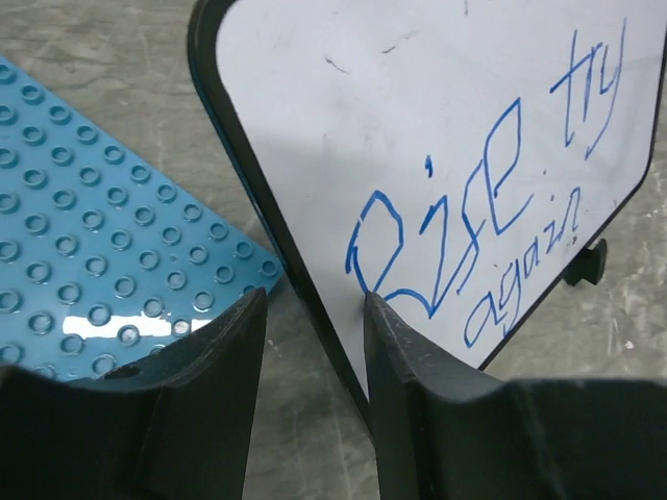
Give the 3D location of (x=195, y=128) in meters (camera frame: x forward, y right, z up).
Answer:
(0.241, -0.081, 0.074)

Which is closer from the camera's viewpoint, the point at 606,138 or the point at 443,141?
the point at 443,141

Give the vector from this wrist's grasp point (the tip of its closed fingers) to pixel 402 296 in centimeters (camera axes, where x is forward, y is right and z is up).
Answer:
(1.6, 3.4, 0.0)

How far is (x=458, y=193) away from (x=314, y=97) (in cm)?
8.2

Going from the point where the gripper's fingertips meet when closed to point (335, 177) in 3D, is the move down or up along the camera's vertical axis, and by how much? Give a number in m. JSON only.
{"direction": "up", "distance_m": 0.041}

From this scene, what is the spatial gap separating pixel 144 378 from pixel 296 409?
157 mm

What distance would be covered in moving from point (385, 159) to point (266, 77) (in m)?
0.050

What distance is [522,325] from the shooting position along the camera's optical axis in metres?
0.273

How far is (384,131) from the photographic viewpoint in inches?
5.16

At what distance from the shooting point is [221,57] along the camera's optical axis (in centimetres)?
9.3

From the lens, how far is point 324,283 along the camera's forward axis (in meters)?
0.136

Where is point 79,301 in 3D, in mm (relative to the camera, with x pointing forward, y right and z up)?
(183, -114, -22)

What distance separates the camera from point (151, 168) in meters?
0.207

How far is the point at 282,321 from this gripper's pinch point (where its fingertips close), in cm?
8.1

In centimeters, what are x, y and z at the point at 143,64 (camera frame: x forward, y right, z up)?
(24.3, -11.3, 11.3)

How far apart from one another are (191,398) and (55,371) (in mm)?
141

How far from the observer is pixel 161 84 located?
0.242 m

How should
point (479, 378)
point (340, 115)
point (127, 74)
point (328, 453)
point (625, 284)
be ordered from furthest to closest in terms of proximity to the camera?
point (625, 284) → point (127, 74) → point (328, 453) → point (340, 115) → point (479, 378)

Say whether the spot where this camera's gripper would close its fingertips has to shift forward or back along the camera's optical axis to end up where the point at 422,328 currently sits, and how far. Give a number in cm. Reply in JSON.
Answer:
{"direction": "forward", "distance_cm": 3.0}

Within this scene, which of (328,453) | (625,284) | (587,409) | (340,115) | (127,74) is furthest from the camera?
(625,284)

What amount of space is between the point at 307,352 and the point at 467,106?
0.479 ft

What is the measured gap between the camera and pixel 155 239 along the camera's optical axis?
19.9 centimetres

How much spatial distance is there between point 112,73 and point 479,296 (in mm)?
240

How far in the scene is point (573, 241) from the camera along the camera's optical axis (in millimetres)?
259

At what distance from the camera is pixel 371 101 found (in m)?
0.125

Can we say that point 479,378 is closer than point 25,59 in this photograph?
Yes

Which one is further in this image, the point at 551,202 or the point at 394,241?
the point at 551,202
